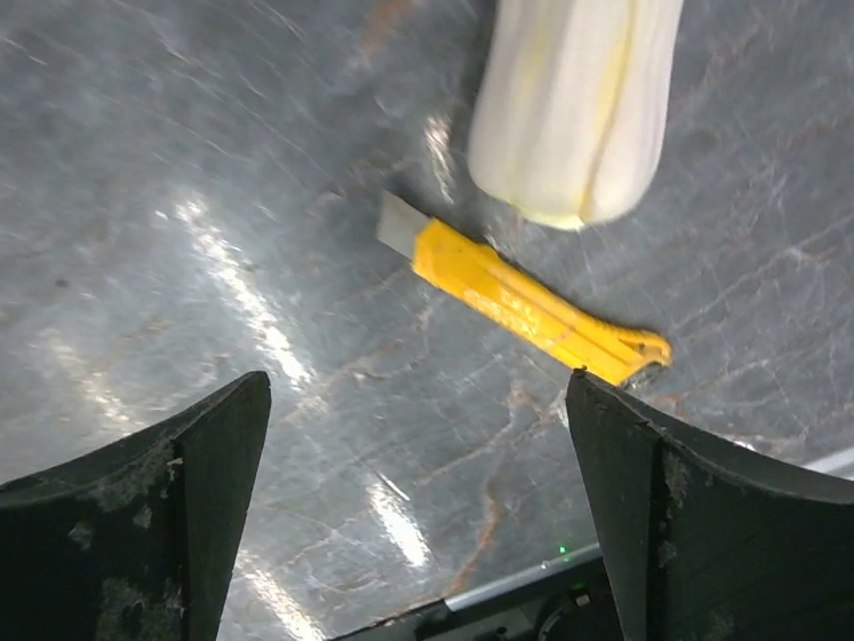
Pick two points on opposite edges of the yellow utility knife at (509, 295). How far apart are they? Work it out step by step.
True span ≈ 13.2 cm
Edges: (379, 226), (645, 368)
Span in pixels = √((645 - 379)² + (368 - 226)²) = 302 px
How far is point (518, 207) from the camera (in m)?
0.168
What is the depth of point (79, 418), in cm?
23.0
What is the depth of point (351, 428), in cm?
24.4
